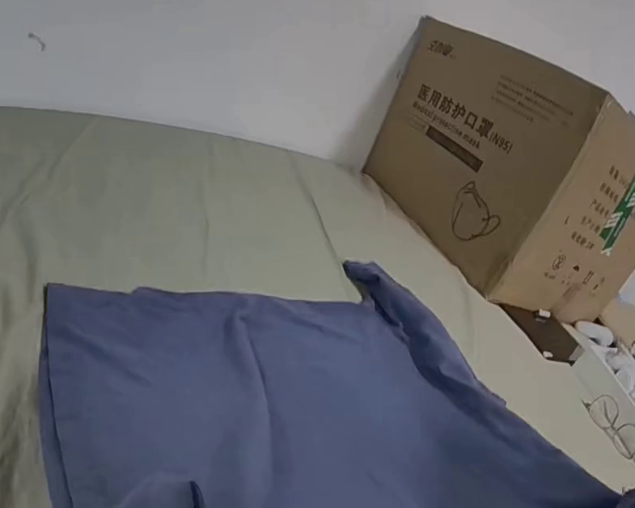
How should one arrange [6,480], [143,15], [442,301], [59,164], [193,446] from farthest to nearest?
[143,15] → [442,301] → [59,164] → [193,446] → [6,480]

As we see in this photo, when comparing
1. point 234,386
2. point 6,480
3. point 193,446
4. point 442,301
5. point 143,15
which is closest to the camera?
point 6,480

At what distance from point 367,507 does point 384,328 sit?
289mm

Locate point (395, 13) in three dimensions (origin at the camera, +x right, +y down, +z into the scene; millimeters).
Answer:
(242, -641, 1156)

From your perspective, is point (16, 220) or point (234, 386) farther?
point (16, 220)

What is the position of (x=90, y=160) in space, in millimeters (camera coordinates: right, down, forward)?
(-380, -179, 731)

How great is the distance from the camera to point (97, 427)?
0.310 m

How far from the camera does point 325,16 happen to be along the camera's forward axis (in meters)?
1.093

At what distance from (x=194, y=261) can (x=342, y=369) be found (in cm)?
23.0

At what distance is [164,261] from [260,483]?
0.312m

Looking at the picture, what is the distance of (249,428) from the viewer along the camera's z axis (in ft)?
1.240

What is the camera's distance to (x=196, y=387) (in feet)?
1.291

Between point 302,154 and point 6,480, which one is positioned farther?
point 302,154

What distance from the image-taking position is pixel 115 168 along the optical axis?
0.732m

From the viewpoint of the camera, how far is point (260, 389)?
0.424 metres

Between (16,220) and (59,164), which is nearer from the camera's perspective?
(16,220)

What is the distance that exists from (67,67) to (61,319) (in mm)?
770

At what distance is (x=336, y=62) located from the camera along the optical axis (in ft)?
3.848

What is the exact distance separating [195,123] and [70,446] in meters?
0.958

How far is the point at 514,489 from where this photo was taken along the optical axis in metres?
0.446

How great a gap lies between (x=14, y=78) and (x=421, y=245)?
96.8cm

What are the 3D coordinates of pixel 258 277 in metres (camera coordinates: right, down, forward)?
(-0.077, 0.031, 0.603)

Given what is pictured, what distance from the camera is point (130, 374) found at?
37.2 cm
